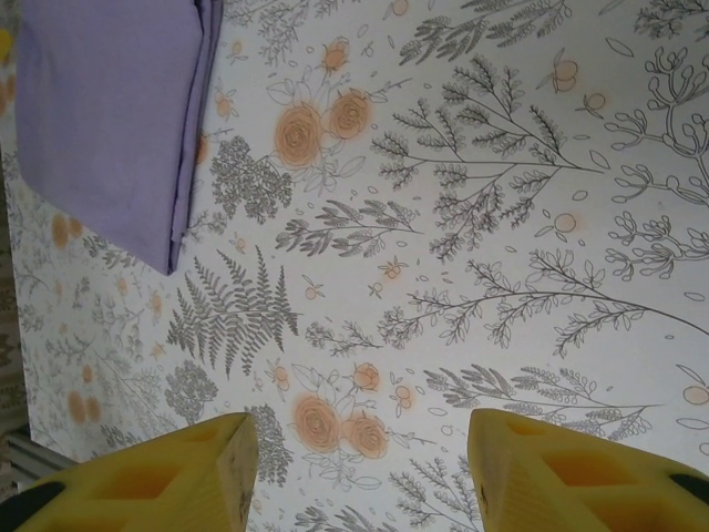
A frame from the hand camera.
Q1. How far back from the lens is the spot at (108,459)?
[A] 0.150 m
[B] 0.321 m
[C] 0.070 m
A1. C

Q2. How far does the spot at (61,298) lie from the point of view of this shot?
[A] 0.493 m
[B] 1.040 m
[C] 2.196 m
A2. A

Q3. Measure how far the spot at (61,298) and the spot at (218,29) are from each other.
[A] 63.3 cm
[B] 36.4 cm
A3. B

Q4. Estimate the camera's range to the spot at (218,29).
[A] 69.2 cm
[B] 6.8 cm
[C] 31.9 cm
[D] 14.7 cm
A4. C

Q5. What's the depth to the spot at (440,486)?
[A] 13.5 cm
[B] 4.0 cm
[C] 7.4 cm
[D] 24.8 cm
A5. D

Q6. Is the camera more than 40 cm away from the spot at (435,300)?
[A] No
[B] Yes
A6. A

